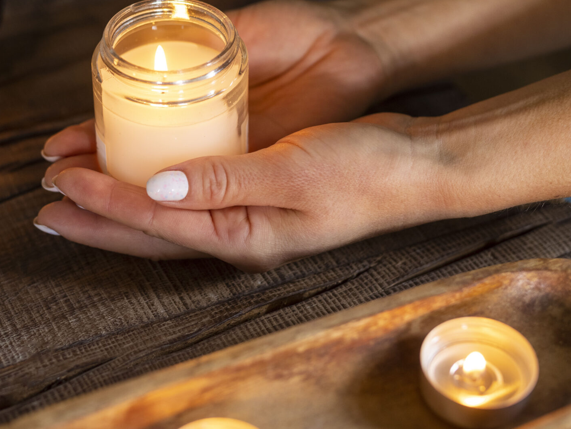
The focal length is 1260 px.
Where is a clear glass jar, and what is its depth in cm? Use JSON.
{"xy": [168, 88], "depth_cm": 50.1}
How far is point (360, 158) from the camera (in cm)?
51.7
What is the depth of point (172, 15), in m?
0.56
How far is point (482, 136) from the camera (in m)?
0.53
